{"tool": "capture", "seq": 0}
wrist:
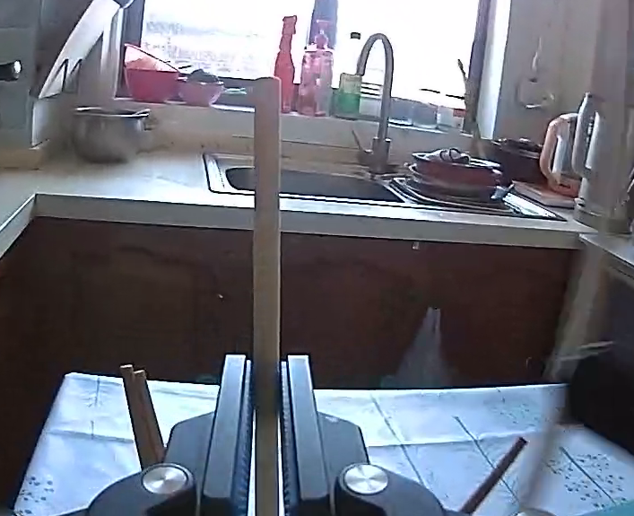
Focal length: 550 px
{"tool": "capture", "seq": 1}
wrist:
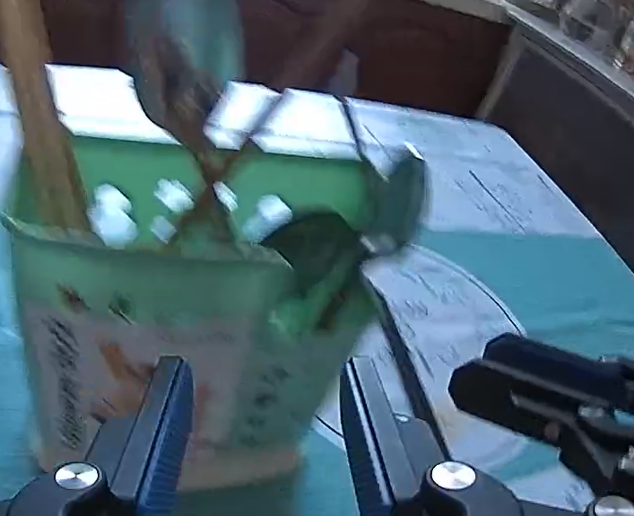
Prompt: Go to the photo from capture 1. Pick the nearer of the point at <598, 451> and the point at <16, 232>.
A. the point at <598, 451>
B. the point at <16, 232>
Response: A

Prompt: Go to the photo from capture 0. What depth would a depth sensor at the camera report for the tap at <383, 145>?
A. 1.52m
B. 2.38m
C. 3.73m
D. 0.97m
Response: A

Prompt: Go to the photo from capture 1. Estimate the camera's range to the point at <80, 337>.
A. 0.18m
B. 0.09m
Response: A

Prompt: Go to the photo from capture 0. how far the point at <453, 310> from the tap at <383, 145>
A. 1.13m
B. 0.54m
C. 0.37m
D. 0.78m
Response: B

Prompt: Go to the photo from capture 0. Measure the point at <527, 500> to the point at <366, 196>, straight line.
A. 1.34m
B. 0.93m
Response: B

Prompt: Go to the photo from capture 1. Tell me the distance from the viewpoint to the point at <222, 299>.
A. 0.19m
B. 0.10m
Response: A

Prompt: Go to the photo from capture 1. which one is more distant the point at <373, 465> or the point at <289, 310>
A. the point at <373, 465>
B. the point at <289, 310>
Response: B

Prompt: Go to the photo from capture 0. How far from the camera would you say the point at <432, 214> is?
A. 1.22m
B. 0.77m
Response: A

